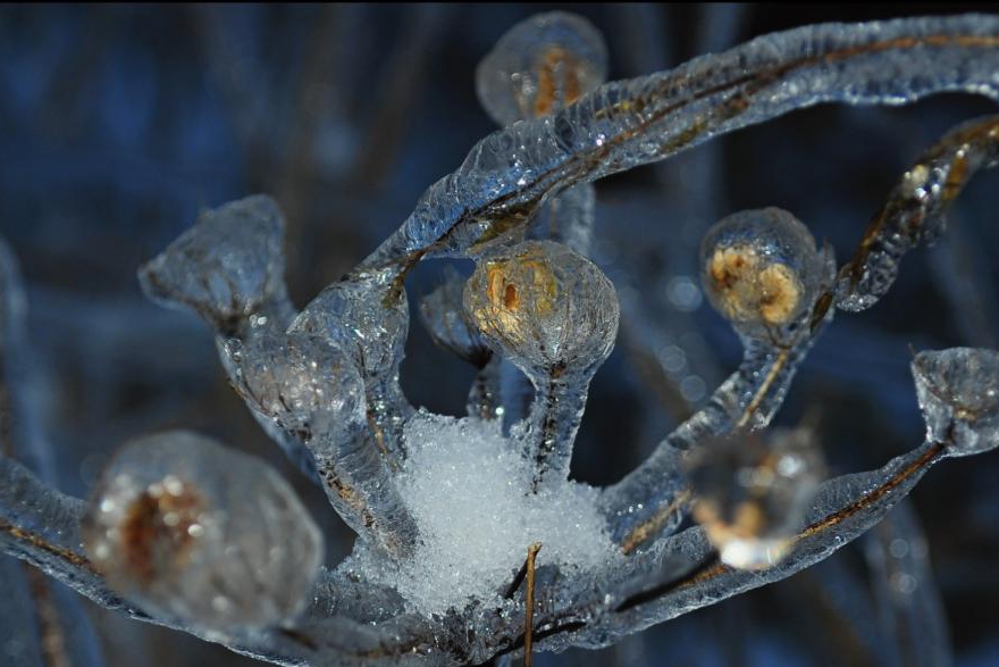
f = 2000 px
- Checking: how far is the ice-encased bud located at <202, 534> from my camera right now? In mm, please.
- 115 mm
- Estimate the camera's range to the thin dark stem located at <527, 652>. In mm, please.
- 143 mm
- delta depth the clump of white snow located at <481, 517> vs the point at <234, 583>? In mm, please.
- 31 mm
